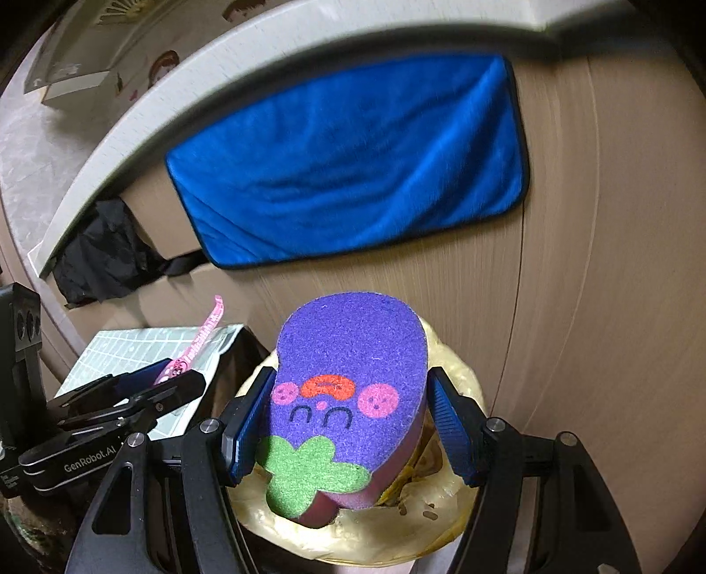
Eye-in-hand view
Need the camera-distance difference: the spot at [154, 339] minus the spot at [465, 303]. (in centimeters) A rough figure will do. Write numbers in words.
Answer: Eleven centimetres.
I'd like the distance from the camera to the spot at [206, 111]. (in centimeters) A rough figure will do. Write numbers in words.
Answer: Nineteen centimetres.
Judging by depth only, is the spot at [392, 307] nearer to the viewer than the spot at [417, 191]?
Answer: Yes.
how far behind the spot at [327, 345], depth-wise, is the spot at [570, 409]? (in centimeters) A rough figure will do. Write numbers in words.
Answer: Ten centimetres.
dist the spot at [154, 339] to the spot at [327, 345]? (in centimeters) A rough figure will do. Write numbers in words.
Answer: Forty-six centimetres.
